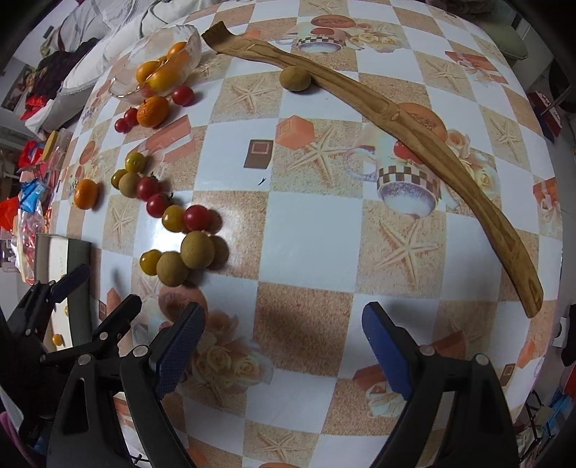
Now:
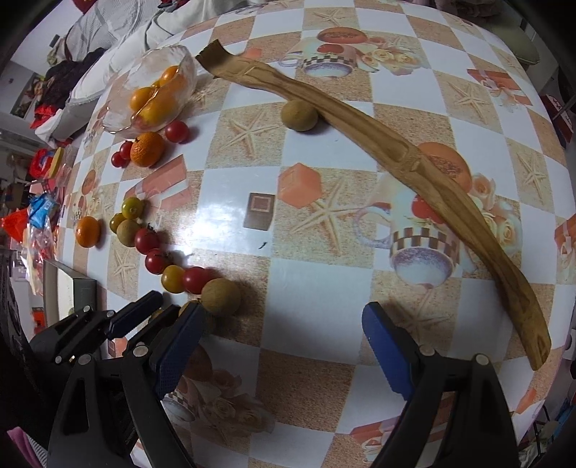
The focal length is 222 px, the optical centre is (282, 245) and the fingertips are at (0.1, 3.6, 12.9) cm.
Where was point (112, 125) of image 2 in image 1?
[119, 93]
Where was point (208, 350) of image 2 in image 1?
[205, 290]
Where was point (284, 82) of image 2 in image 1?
[282, 55]
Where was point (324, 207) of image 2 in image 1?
[317, 149]
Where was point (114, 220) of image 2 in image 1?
[116, 176]
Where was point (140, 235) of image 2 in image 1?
[142, 183]
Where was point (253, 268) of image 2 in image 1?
[253, 202]
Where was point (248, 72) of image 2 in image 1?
[249, 47]
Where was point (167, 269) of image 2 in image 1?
[169, 209]
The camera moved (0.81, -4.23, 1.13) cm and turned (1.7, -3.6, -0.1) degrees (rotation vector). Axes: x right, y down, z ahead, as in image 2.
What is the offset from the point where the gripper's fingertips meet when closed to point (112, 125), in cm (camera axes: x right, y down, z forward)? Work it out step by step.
In image 1: (119, 93)
Lens distortion: too large to triangulate
Depth: about 17.0 cm
Right of the camera: about -19.5 cm
Down from the camera: about -13.8 cm
From the fingertips = (right, down, depth) - fingertips = (-19.5, -13.8, 17.0) - (0.1, 3.6, 12.9) = (-19.6, -17.4, 4.1) cm
Between the fingers? no
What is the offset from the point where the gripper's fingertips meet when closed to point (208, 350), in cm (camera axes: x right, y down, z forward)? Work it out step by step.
In image 1: (205, 290)
Lens distortion: too large to triangulate
Depth: about 15.3 cm
Right of the camera: about -5.8 cm
Down from the camera: about 8.2 cm
From the fingertips = (right, down, depth) - fingertips = (-5.8, 8.2, 15.3) - (0.1, 3.6, 12.9) = (-5.9, 4.6, 2.4) cm
Between the fingers? no
